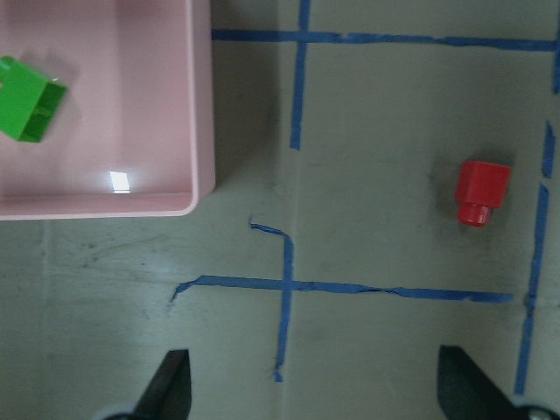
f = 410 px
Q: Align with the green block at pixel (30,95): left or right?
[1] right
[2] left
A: [2]
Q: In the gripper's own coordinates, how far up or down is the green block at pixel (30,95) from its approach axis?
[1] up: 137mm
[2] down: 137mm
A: [1]
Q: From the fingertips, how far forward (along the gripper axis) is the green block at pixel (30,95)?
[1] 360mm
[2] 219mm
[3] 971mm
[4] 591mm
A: [2]
